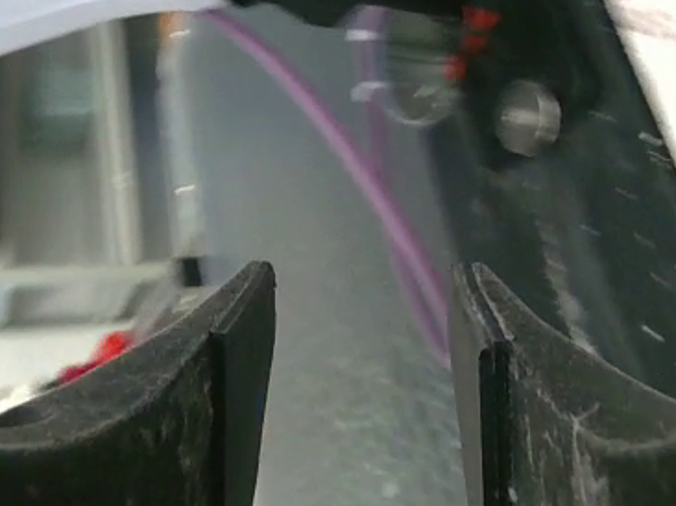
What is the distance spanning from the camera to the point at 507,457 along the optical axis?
8.2 cm

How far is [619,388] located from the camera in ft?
0.270

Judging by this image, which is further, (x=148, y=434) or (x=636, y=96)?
(x=636, y=96)

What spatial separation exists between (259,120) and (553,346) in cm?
50.4

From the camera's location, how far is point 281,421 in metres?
0.550

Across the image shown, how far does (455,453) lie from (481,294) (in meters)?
0.253

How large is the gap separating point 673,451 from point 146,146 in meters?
2.193

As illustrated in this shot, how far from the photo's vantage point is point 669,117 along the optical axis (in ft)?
0.775

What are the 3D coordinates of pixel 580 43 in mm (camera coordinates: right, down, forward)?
(93, -80, 266)

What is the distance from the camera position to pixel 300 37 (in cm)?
50.4

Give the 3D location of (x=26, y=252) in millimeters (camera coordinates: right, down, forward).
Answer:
(-789, -6, 1916)

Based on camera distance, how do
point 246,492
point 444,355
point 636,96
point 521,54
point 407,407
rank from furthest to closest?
point 407,407 → point 444,355 → point 521,54 → point 636,96 → point 246,492

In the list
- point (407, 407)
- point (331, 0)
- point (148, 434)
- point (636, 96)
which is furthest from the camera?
point (407, 407)

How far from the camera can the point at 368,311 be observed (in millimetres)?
428

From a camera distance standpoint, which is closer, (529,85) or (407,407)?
(529,85)

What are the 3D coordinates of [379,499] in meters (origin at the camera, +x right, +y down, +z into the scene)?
(0.024, 0.138, 0.423)

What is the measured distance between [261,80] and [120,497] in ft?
1.752

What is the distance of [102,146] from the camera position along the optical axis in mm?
2126

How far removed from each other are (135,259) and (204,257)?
1344 mm

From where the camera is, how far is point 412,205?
379mm

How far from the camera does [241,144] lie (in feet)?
2.021

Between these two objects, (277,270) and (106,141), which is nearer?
(277,270)

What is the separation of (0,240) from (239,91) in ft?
4.550
